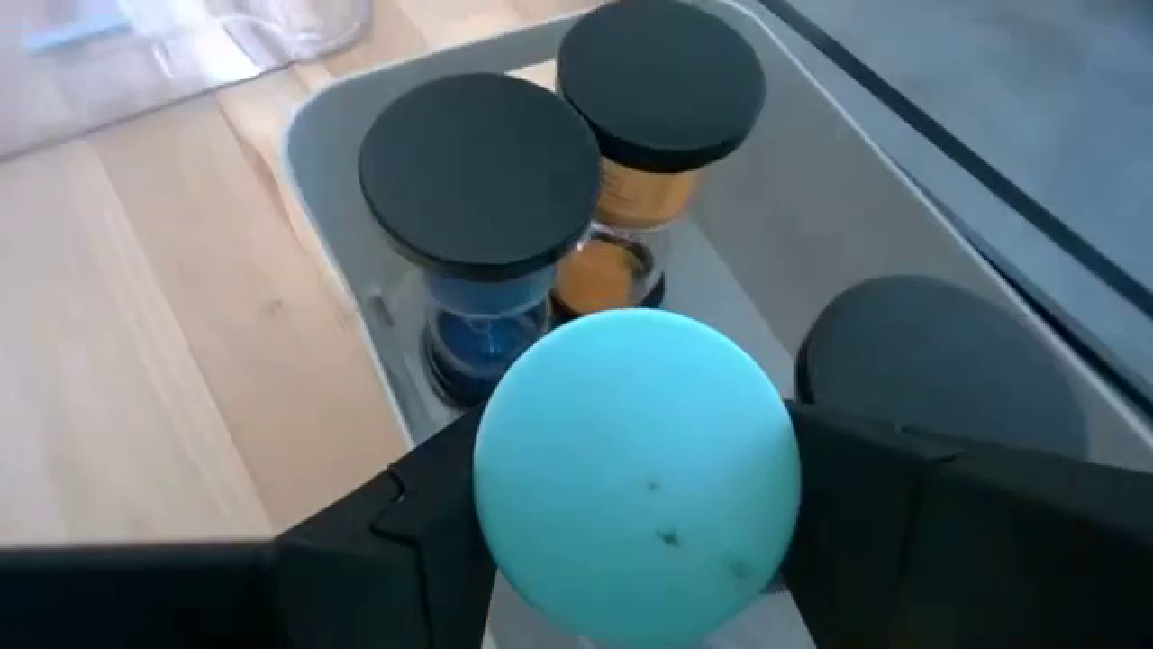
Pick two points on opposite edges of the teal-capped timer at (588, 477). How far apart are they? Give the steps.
Physical size ≈ 4.4 cm
Opposite edges: (474, 477), (798, 477)
Size in the image = 798 - 474 = 324 px
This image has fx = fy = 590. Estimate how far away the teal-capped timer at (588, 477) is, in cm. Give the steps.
Distance from the camera = focal length * physical size / size in the image = 590 * 4.4 / 324 = 8.0 cm
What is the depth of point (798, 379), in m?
0.108
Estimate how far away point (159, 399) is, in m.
0.188
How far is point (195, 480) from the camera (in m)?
0.178
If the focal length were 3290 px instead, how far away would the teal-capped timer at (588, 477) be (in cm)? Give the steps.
Distance from the camera = focal length * physical size / size in the image = 3290 * 4.4 / 324 = 44.7 cm
